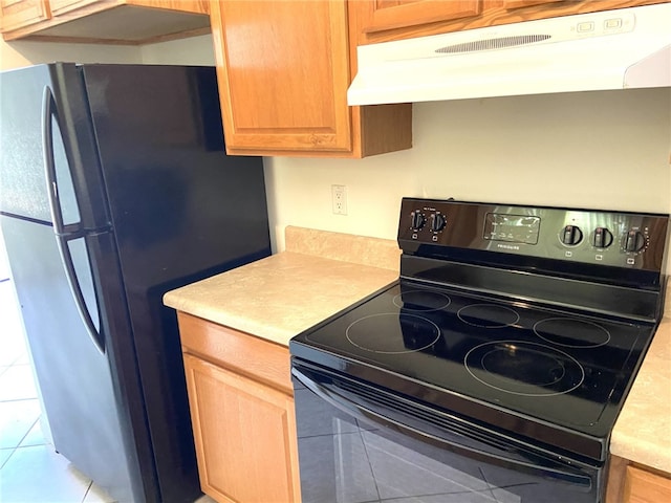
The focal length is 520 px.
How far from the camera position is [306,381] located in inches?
49.4

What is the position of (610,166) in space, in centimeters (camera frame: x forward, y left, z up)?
(130, -69, 21)

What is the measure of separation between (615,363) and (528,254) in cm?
39

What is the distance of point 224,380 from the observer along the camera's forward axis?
1571 mm

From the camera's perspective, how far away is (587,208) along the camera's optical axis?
4.42ft

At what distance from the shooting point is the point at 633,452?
2.75 ft

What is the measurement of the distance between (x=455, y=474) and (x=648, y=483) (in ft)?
1.10

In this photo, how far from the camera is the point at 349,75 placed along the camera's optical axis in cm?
133

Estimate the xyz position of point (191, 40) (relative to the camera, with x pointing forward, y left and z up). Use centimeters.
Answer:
(207, 57, 84)

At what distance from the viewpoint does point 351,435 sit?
1215 mm

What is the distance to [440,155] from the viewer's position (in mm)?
1574

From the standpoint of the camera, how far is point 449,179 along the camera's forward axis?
1575 mm

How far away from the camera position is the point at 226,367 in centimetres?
156

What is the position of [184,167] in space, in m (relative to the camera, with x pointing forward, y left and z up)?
(1.70, 0.50, 0.28)

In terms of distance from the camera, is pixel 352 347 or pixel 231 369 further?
pixel 231 369

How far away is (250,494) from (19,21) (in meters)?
1.77

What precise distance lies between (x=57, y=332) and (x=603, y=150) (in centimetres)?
182

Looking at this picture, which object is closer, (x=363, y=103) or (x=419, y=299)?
(x=363, y=103)

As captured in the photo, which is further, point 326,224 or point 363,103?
point 326,224

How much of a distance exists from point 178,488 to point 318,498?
29.2 inches

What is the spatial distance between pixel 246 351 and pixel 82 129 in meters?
0.77

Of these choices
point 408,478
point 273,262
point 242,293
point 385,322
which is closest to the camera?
point 408,478

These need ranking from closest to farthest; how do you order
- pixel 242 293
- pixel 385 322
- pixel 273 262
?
pixel 385 322 → pixel 242 293 → pixel 273 262
